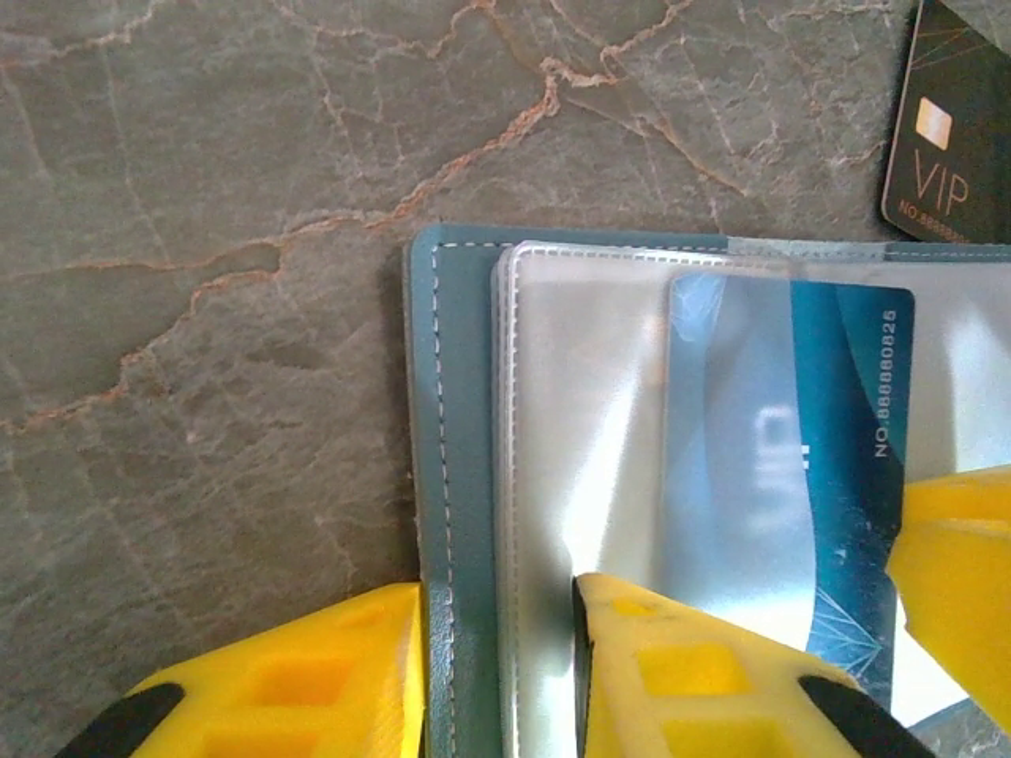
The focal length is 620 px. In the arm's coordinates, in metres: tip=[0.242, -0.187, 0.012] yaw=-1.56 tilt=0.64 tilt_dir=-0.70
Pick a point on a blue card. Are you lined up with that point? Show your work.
Blue card: pixel (784, 446)
Where the gripper would land if it went straight down: (505, 610)
Offset right in the picture: about 0.053 m
Offset up in the picture: about 0.022 m
Picture right, in the arm's axes = (cos(yaw), sin(yaw)) = (cos(-1.56), sin(-1.56)) = (0.011, -1.000)
Picture up, in the arm's axes = (-sin(yaw), cos(yaw)) = (1.000, 0.011)
Move = offset right * picture right + offset up * picture up = 0.053 * (0.011, -1.000) + 0.022 * (1.000, 0.011) = (0.023, -0.053) m
Target = tip + move = (0.242, -0.187) + (0.023, -0.053) = (0.265, -0.240) m
Length of the move = sqrt(0.023^2 + (-0.053)^2) = 0.058 m
Lined up (within 0.02 m)? 0.058 >= 0.02, so no
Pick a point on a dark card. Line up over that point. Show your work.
Dark card: pixel (950, 165)
Where the gripper would land if it went straight down: (505, 610)
Offset right in the picture: about 0.113 m
Offset up in the picture: about 0.083 m
Picture right, in the arm's axes = (cos(yaw), sin(yaw)) = (cos(-1.56), sin(-1.56)) = (0.011, -1.000)
Picture up, in the arm's axes = (-sin(yaw), cos(yaw)) = (1.000, 0.011)
Move = offset right * picture right + offset up * picture up = 0.113 * (0.011, -1.000) + 0.083 * (1.000, 0.011) = (0.084, -0.112) m
Target = tip + move = (0.242, -0.187) + (0.084, -0.112) = (0.326, -0.299) m
Length of the move = sqrt(0.084^2 + (-0.112)^2) = 0.140 m
Already lined up (within 0.02 m)? 0.140 >= 0.02, so no
